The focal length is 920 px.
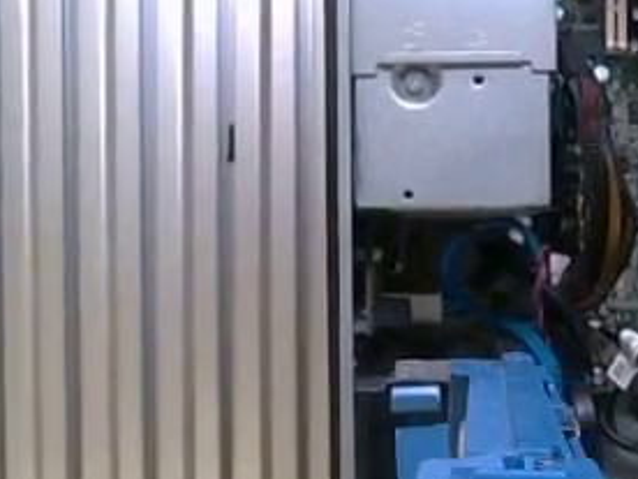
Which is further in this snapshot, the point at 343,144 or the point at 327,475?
the point at 327,475

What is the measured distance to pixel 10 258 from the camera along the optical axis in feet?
1.586

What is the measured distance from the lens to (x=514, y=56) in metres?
0.287

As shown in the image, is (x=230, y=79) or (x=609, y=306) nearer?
(x=609, y=306)

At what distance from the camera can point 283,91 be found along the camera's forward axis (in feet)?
1.543

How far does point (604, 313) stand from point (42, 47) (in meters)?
0.309

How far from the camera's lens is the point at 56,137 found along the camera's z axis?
0.482 metres

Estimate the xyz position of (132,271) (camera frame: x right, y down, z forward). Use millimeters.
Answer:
(-92, 17, 476)

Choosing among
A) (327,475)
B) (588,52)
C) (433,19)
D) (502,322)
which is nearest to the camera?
(433,19)

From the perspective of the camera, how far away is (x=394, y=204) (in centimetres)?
29.2

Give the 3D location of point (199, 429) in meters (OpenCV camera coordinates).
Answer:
(-0.059, 0.096, 0.469)

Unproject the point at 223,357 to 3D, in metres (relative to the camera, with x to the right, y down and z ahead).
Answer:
(-0.048, 0.060, 0.470)

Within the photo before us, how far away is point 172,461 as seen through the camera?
47.0 cm

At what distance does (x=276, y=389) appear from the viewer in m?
0.465

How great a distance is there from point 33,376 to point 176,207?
0.371 ft

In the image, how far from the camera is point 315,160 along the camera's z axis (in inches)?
18.42

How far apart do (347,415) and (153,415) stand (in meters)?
0.207

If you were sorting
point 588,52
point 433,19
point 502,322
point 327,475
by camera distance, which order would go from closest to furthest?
point 433,19 < point 502,322 < point 588,52 < point 327,475

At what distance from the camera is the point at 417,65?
11.51 inches

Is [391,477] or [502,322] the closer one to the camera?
[391,477]

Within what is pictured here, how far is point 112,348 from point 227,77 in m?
0.149

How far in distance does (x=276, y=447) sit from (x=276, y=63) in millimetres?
194
